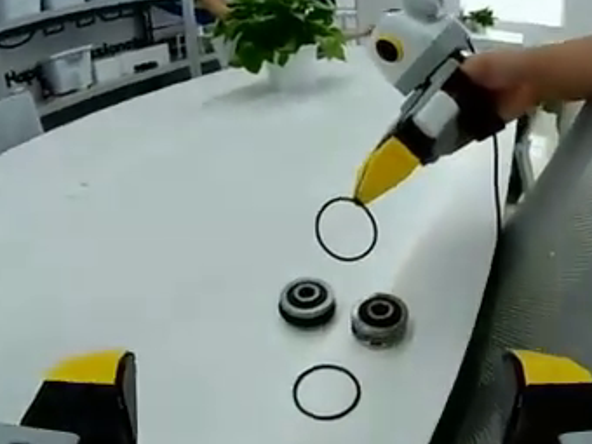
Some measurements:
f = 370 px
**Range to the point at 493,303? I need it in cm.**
29.5cm

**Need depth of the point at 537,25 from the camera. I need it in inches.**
150.7in

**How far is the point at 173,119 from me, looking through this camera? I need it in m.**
0.845m

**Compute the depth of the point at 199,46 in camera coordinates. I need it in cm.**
253.3cm

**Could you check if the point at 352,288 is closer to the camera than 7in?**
No

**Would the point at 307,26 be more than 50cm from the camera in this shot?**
Yes

